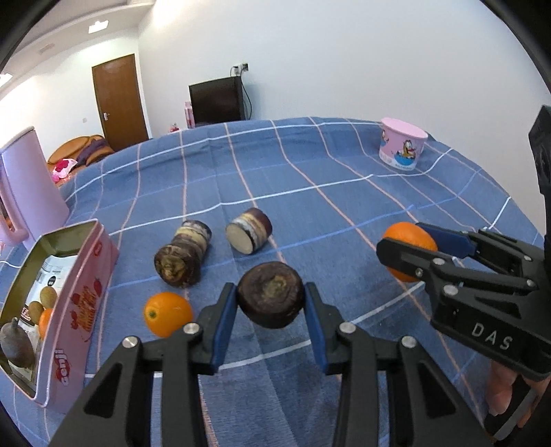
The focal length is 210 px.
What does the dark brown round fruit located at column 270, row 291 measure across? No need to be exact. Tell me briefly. 0.04 meters
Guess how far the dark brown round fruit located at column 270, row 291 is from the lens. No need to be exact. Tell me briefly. 0.11 meters, roughly.
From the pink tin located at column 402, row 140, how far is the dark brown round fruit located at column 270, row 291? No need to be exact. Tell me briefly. About 0.38 meters apart.
